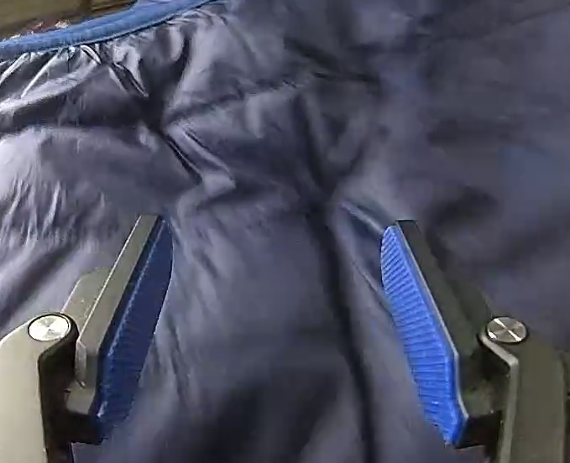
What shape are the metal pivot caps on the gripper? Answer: They are round, like small discs.
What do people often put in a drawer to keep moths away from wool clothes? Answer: Cedar blocks or lavender sachets
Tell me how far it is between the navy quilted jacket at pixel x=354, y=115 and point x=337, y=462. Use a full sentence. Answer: Point x=337, y=462 lies at a distance from the navy quilted jacket at pixel x=354, y=115 of about 13 cm.
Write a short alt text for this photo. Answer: A robot gripper's two open fingers hover over crumpled, shiny dark fabric.
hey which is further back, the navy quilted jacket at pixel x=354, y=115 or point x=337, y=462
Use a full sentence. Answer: Comparing point x=337, y=462 and the navy quilted jacket at pixel x=354, y=115, the more distant object is the navy quilted jacket at pixel x=354, y=115.
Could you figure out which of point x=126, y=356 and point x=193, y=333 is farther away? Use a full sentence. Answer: Of point x=126, y=356 and point x=193, y=333, the camera is farther from point x=193, y=333.
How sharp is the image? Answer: It is rather soft and slightly blurry, with little fine detail.
